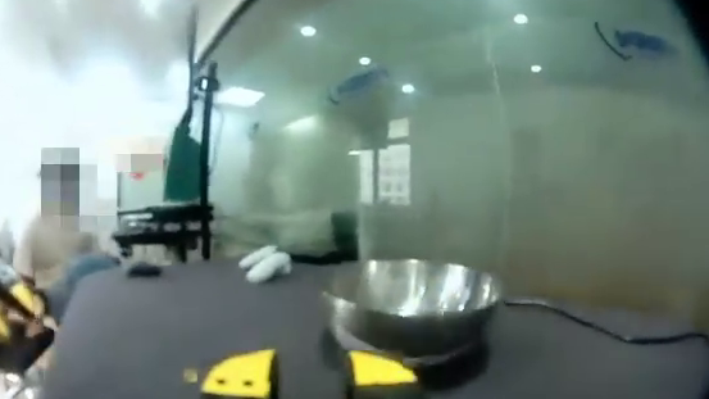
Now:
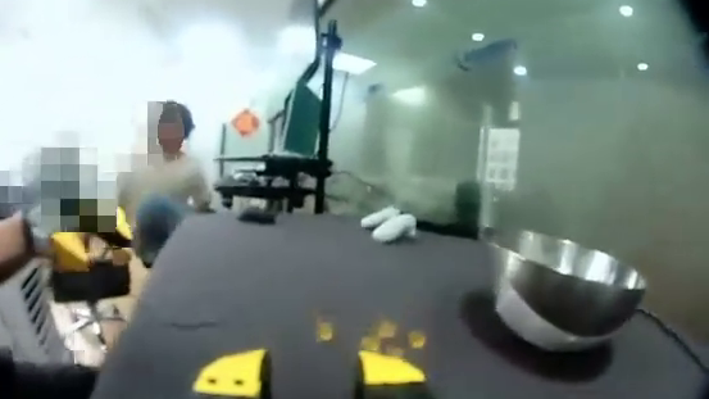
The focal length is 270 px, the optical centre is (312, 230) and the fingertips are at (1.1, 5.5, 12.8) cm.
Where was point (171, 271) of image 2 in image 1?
[79, 329]
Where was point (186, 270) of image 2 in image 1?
[91, 327]
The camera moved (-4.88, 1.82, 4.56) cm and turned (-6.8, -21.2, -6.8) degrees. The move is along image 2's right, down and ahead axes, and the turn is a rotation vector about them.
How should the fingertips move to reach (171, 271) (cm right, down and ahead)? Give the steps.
In image 1: (79, 329)
Lens distortion: too large to triangulate
Estimated depth: about 31.1 cm
Right of the camera: about -18.2 cm
Down from the camera: about 5.3 cm
From the fingertips = (right, down, depth) - fingertips = (-18.2, 5.3, 31.1) - (1.1, 5.5, 12.8) = (-19.3, -0.2, 18.3) cm
Between the fingers? no
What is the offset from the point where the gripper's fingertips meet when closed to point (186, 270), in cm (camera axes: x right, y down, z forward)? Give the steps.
In image 1: (91, 327)
Lens distortion: too large to triangulate
Estimated depth: about 32.1 cm
Right of the camera: about -16.3 cm
Down from the camera: about 5.1 cm
From the fingertips = (right, down, depth) - fingertips = (-16.3, 5.1, 32.1) - (1.1, 5.5, 12.8) = (-17.4, -0.4, 19.3) cm
Between the fingers? no
